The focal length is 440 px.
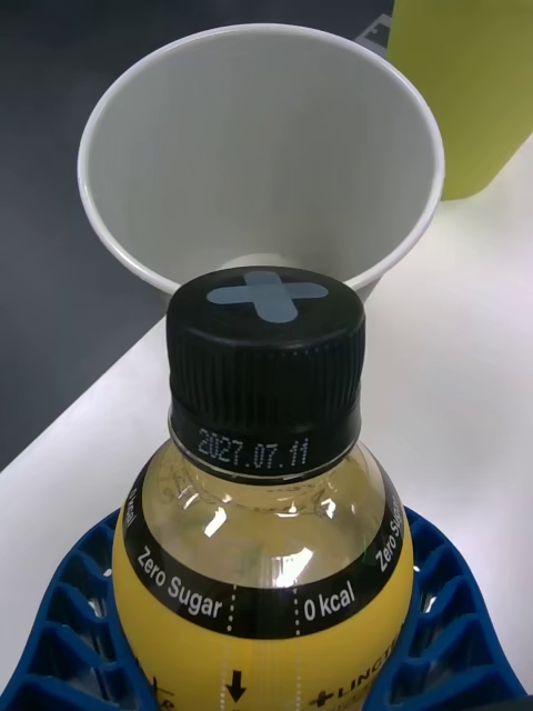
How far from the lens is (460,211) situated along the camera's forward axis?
1.676 ft

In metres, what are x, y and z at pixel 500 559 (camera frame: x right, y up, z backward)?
(0.207, -0.177, -0.380)

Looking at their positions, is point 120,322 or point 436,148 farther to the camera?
point 120,322

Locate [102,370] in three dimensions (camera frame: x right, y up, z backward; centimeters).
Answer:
(-16.9, -1.3, -45.6)

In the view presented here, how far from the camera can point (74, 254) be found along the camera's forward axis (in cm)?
51.4

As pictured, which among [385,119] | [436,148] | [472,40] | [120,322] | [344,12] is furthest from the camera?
[344,12]

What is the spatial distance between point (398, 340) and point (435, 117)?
21.6 cm

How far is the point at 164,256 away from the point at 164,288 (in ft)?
0.55

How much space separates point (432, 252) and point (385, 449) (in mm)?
231

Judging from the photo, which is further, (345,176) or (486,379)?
(486,379)

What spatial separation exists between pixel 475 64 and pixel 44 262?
476 mm

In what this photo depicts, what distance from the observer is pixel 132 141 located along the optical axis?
29.0cm

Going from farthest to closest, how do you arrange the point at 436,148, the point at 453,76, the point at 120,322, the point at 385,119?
the point at 120,322
the point at 453,76
the point at 385,119
the point at 436,148

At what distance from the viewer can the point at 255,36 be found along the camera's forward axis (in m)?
0.29

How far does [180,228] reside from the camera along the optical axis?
387mm

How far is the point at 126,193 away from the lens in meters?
0.30

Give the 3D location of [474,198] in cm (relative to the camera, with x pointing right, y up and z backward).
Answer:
(25.0, 19.0, -51.7)

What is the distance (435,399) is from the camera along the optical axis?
43.1cm

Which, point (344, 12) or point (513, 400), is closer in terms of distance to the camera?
point (513, 400)

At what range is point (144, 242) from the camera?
331 mm

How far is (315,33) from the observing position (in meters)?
0.28

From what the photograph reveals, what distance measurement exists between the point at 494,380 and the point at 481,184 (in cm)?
23.3

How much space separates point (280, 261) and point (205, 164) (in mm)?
149
